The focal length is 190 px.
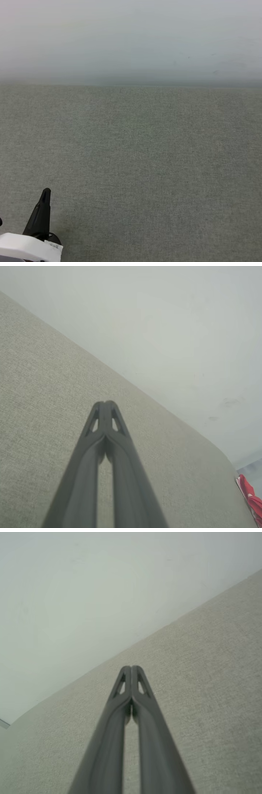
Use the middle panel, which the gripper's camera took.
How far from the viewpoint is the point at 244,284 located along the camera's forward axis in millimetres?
574

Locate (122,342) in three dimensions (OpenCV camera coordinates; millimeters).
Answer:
(-31, -189, 653)

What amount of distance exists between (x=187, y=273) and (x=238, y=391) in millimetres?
517

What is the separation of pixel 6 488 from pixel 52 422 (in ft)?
0.331

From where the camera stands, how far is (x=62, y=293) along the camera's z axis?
54.5cm

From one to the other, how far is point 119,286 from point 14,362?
0.412 m

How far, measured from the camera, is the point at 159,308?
594 mm

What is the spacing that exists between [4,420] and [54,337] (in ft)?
0.905

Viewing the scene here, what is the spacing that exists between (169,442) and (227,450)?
2.340 feet

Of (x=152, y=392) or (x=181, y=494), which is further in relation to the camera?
(x=152, y=392)

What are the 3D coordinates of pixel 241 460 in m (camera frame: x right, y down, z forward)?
(0.613, 0.354, 1.103)

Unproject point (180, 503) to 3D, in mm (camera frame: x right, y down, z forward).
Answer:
(89, 193, 352)

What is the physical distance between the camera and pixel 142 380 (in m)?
0.756

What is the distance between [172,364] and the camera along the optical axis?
720 mm

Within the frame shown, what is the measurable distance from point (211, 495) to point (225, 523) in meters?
0.060

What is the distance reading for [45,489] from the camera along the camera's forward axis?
199mm

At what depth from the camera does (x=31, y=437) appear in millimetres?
221

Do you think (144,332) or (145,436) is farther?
(144,332)

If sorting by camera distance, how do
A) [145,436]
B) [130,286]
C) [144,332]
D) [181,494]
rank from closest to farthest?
[181,494]
[145,436]
[130,286]
[144,332]

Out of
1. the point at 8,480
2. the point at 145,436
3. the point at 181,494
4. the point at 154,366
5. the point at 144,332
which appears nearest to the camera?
the point at 8,480

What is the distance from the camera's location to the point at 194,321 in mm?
630

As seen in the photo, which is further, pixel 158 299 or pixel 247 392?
pixel 247 392

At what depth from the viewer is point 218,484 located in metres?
0.525
